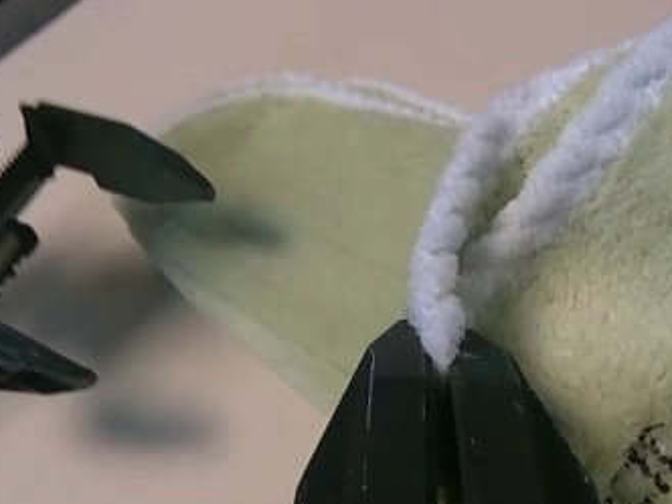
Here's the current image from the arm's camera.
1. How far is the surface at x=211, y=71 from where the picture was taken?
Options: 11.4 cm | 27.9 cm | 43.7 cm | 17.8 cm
43.7 cm
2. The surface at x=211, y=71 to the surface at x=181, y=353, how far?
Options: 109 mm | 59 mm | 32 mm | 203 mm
203 mm
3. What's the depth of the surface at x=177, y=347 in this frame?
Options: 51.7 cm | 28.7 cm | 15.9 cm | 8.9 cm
28.7 cm
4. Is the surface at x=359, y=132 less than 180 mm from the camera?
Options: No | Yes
No
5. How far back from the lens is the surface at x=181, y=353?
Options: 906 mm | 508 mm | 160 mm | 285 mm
285 mm
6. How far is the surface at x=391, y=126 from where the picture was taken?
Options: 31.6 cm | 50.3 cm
31.6 cm
